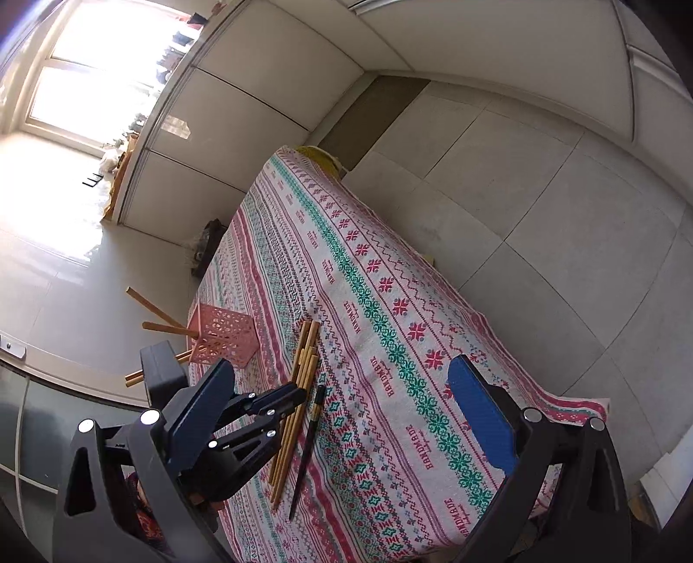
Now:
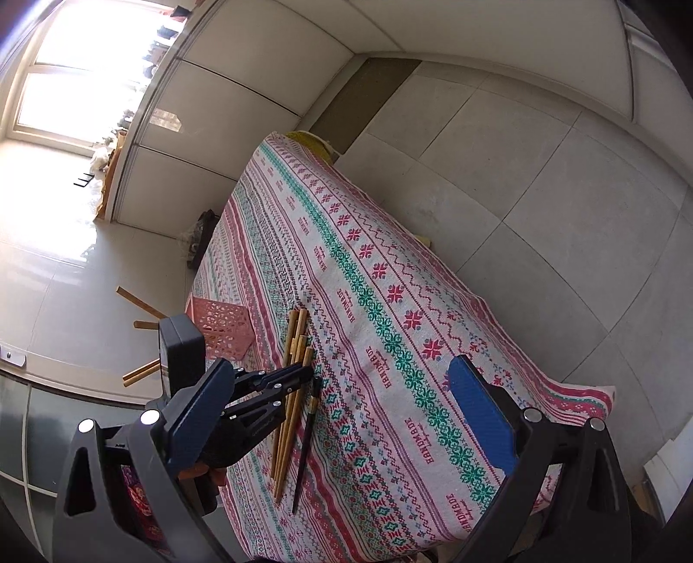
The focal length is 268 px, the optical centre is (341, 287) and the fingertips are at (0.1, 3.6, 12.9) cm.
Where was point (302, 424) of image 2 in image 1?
[303, 431]
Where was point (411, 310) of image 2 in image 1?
[415, 322]
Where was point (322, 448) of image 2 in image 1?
[323, 455]
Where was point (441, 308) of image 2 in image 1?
[443, 321]
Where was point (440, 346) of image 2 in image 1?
[442, 356]
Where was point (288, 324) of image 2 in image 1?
[295, 334]
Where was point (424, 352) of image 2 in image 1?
[426, 362]
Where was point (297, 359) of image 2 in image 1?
[305, 370]
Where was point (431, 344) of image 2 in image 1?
[433, 354]
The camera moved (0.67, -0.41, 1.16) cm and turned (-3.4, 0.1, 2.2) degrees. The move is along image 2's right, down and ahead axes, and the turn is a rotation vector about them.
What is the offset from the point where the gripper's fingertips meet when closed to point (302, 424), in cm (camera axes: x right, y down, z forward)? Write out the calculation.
Same point in image 1: (303, 431)
Lens distortion: too large to triangulate
Depth by eye ≈ 27.5 cm
Right of the camera ≈ -4.5 cm
Down from the camera ≈ 15.6 cm
Offset = (right, down, depth) - fingertips = (-4.5, 15.6, 27.5) - (0.1, 3.6, 12.9) = (-4.6, 12.0, 14.6) cm
Between the fingers? no
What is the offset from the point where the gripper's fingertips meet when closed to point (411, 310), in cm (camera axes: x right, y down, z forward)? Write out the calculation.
Same point in image 1: (415, 322)
Lens distortion: small
Corrected for the turn = (415, 322) rotated by (3.4, -0.1, -2.2) degrees = (415, 303)
Parallax in y = 303 - 310 = -7 px, too small to triangulate
Depth by eye ≈ 20.3 cm
Right of the camera ≈ 5.5 cm
Down from the camera ≈ 1.8 cm
Offset = (right, down, depth) - fingertips = (5.5, 1.8, 20.3) - (0.1, 3.6, 12.9) = (5.4, -1.8, 7.4) cm
Between the fingers? no
